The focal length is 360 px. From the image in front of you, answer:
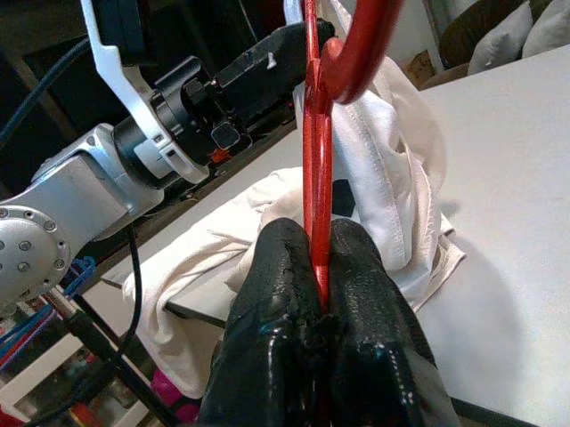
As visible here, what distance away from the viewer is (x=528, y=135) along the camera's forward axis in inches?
16.17

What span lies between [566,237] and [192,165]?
0.876ft

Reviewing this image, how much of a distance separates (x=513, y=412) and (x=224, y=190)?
2.464 ft

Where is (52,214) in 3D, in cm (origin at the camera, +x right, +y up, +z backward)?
(-14.0, -0.2, -21.1)

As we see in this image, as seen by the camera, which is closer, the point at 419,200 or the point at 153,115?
the point at 153,115

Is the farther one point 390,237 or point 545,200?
point 545,200

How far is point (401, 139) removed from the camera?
0.753ft

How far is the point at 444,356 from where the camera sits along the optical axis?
0.740ft

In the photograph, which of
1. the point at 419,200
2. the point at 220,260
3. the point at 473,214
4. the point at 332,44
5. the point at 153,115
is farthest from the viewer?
the point at 220,260

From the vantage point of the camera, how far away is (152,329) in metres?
0.496

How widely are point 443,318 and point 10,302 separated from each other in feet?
0.911

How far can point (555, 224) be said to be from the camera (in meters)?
0.274

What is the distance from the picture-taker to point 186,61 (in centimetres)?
21.3

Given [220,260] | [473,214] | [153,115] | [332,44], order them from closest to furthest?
[332,44], [153,115], [473,214], [220,260]

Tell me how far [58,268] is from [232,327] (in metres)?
0.204

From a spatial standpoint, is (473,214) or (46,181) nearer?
(46,181)

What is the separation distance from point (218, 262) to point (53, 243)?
0.293 metres

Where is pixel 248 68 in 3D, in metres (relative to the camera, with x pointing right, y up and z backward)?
(-0.021, 0.080, -0.201)

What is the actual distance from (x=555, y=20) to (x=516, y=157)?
1.112 meters

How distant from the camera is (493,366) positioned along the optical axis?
0.206 meters

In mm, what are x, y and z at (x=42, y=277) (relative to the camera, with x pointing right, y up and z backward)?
(-147, -40, -213)

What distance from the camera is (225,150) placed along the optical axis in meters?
0.227

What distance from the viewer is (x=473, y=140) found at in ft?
1.527
